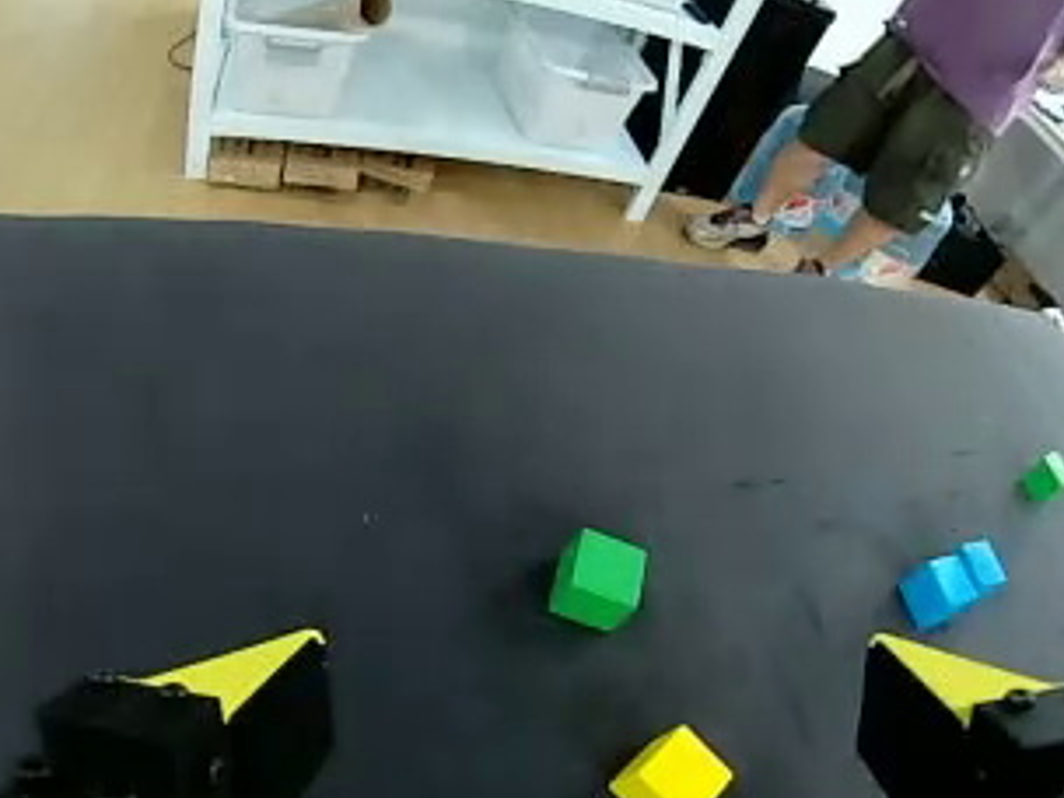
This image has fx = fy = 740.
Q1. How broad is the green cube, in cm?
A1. The green cube: about 3.9 centimetres.

